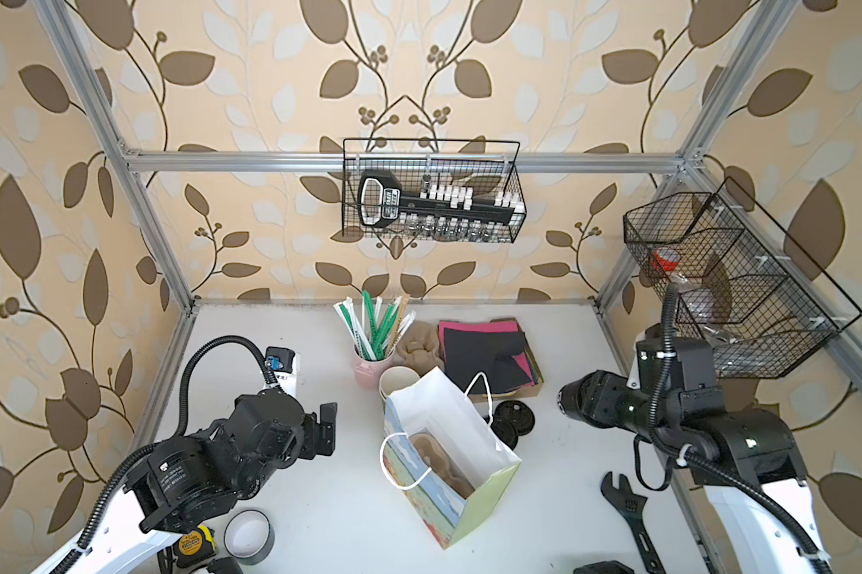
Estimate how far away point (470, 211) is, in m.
0.84
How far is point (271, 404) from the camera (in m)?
0.45
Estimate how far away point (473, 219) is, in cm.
87.3
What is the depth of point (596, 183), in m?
0.98
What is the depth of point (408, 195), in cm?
83.9
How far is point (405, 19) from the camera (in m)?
0.75
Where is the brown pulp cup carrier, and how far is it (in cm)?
(435, 455), 90.5 cm
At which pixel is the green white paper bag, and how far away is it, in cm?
(453, 464), 87.6 cm
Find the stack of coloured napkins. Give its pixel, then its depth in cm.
(480, 357), 101.9 cm
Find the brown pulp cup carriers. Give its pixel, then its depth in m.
(420, 351), 1.048 m
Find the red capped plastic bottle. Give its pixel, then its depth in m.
(665, 258), 0.889 m
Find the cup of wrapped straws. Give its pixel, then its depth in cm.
(373, 328), 99.1 cm
